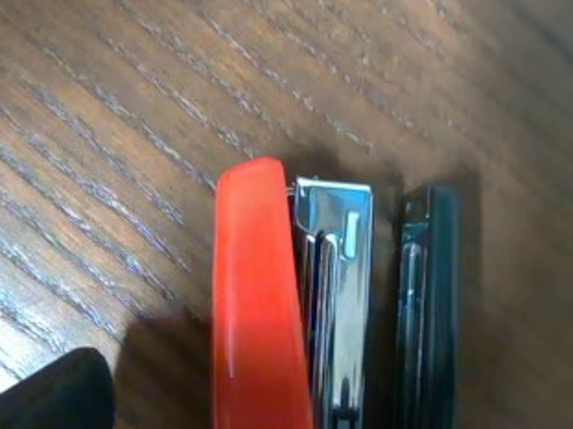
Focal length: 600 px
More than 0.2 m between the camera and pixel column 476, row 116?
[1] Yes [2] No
[2]
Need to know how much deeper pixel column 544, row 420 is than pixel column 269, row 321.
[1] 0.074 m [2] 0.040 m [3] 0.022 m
[3]
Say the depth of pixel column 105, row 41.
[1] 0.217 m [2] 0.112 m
[2]
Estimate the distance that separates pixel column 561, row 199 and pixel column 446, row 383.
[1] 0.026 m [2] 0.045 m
[2]
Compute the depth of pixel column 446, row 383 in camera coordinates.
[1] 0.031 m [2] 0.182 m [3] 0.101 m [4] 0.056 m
[3]
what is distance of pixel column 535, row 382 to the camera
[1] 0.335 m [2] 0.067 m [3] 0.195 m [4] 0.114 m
[4]
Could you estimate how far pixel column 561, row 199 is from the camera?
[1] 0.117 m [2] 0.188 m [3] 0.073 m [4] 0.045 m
[1]
